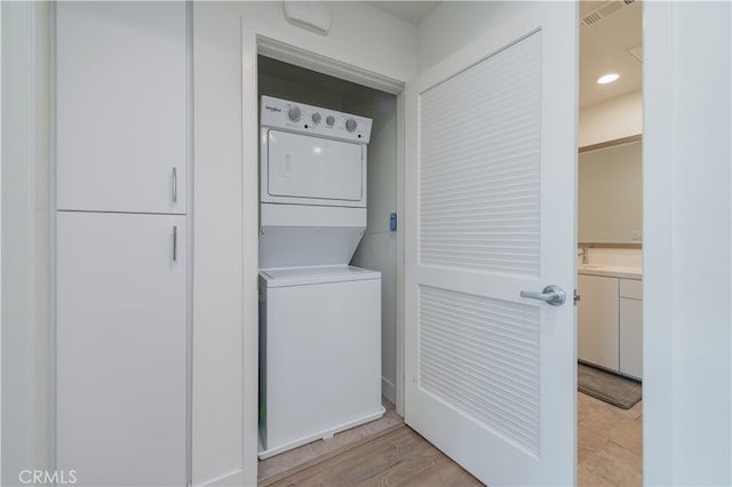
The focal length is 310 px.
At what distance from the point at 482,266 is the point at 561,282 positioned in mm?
346

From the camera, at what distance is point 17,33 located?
86 cm

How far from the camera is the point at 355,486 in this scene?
1398 millimetres

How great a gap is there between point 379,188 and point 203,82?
1256mm

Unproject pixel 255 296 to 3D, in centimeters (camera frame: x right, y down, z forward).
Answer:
(-51, 24, 142)

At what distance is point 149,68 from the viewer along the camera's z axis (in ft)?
3.89

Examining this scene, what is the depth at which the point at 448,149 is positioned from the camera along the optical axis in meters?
1.56

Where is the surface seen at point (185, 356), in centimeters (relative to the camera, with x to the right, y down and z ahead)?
(-74, 46, 126)

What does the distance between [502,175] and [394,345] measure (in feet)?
4.34

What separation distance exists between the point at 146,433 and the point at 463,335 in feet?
4.56

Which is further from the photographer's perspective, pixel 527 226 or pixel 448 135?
pixel 448 135

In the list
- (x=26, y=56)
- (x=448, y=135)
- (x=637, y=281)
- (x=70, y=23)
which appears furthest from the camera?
(x=637, y=281)

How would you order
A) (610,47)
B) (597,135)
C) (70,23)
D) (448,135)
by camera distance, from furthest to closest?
1. (597,135)
2. (610,47)
3. (448,135)
4. (70,23)

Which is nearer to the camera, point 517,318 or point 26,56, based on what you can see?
point 26,56

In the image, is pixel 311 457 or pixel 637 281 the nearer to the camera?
pixel 311 457

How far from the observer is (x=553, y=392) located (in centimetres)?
112

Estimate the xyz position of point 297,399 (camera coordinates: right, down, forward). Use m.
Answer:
(-0.37, 0.85, 1.67)

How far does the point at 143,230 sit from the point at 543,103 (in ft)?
5.19

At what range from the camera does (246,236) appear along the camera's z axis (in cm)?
137

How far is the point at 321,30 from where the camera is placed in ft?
5.03

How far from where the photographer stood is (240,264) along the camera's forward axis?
4.48 ft

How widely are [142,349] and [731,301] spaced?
6.10 ft

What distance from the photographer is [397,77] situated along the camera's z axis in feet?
5.84
